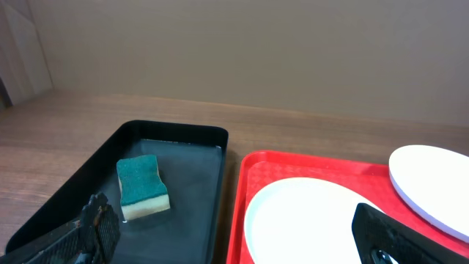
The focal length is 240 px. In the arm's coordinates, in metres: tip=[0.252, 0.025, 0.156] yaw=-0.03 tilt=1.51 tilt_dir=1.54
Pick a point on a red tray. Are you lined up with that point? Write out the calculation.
Red tray: at (267, 166)
Where the gripper would land if lowered straight down: below the image
Error right in the image ≈ 0.067 m
Error up in the image ≈ 0.252 m
Image right, in the arm's axes = (cos(yaw), sin(yaw)) = (cos(-0.03), sin(-0.03)) = (1.000, -0.030)
Image up, in the arm's axes = (-sin(yaw), cos(yaw)) = (0.030, 1.000)
Move = error right × image right + error up × image up = 0.067 × (1.000, -0.030) + 0.252 × (0.030, 1.000) = (0.075, 0.250) m
New position = tip + move = (0.252, 0.025) + (0.075, 0.250) = (0.327, 0.275) m
Distance to move = √(0.075² + 0.250²) = 0.261 m
Lined up (within 0.02 m)? 0.261 ≥ 0.02, so no
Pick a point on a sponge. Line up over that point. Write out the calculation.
Sponge: at (143, 191)
Where the gripper would land if lowered straight down: below the image
Error right in the image ≈ -0.101 m
Error up in the image ≈ 0.149 m
Image right, in the arm's axes = (cos(yaw), sin(yaw)) = (cos(-0.03), sin(-0.03)) = (1.000, -0.030)
Image up, in the arm's axes = (-sin(yaw), cos(yaw)) = (0.030, 1.000)
Move = error right × image right + error up × image up = -0.101 × (1.000, -0.030) + 0.149 × (0.030, 1.000) = (-0.097, 0.152) m
New position = tip + move = (0.252, 0.025) + (-0.097, 0.152) = (0.155, 0.177) m
Distance to move = √((-0.097)² + 0.152²) = 0.180 m
Lined up already (within 0.02 m)? 0.180 ≥ 0.02, so no
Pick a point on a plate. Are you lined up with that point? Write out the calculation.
Plate: at (300, 212)
Where the gripper would land if lowered straight down: below the image
Error right in the image ≈ 0.100 m
Error up in the image ≈ 0.155 m
Image right, in the arm's axes = (cos(yaw), sin(yaw)) = (cos(-0.03), sin(-0.03)) = (1.000, -0.030)
Image up, in the arm's axes = (-sin(yaw), cos(yaw)) = (0.030, 1.000)
Move = error right × image right + error up × image up = 0.100 × (1.000, -0.030) + 0.155 × (0.030, 1.000) = (0.105, 0.152) m
New position = tip + move = (0.252, 0.025) + (0.105, 0.152) = (0.357, 0.177) m
Distance to move = √(0.105² + 0.152²) = 0.185 m
Lined up (within 0.02 m)? 0.185 ≥ 0.02, so no
